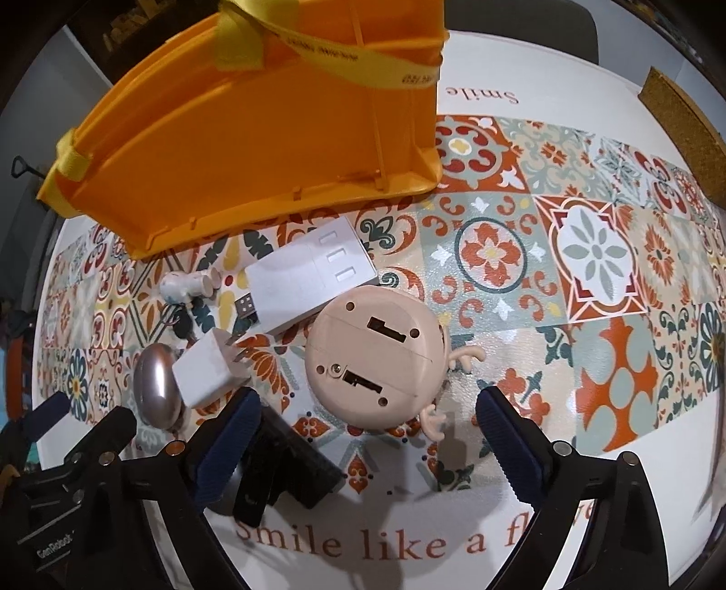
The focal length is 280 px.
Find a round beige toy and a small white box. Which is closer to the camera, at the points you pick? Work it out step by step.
Round beige toy: at (379, 355), depth ~ 12.4 cm
Small white box: at (326, 263), depth ~ 16.1 cm
Depths: 12.4 < 16.1
Closer: round beige toy
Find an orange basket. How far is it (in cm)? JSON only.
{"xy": [198, 146], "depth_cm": 11.6}
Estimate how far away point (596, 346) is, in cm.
13.9
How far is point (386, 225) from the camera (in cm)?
18.0
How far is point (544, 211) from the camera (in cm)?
16.7
